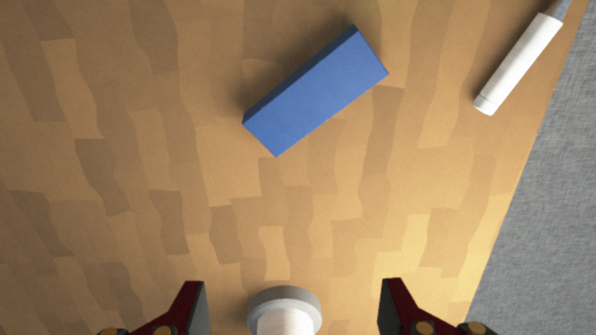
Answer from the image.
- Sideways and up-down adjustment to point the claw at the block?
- 0.018 m to the right, then 0.034 m up
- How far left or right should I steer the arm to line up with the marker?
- 0.172 m to the right
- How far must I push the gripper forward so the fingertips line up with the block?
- 0.173 m
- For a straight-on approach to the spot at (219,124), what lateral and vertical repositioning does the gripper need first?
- 0.062 m to the left, then 0.001 m up
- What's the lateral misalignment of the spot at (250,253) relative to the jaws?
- 0.046 m to the left
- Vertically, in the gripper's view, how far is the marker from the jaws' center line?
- 0.059 m up
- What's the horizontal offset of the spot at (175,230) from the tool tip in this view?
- 0.120 m to the left
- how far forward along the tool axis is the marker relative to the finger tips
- 0.178 m
